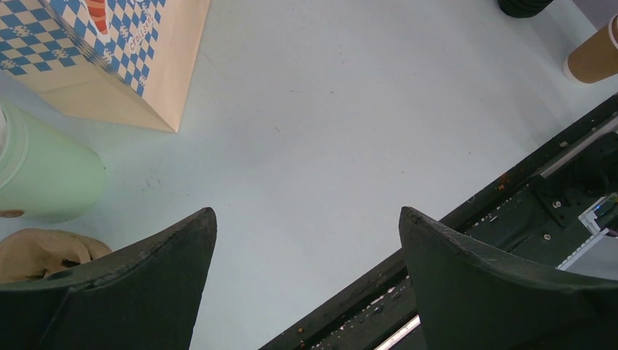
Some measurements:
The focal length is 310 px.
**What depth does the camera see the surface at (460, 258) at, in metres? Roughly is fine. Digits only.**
0.09

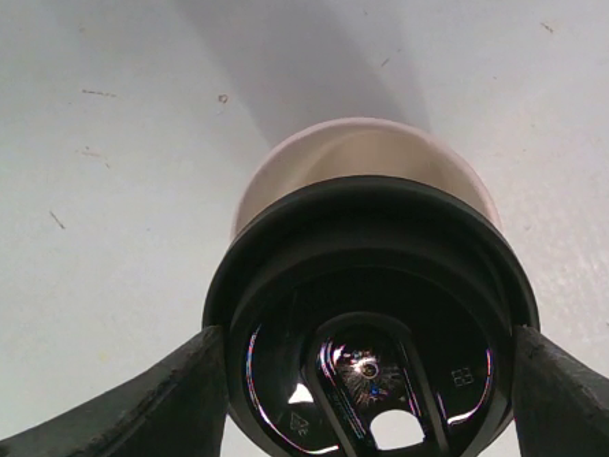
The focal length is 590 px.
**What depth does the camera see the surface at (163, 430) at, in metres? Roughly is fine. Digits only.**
0.10

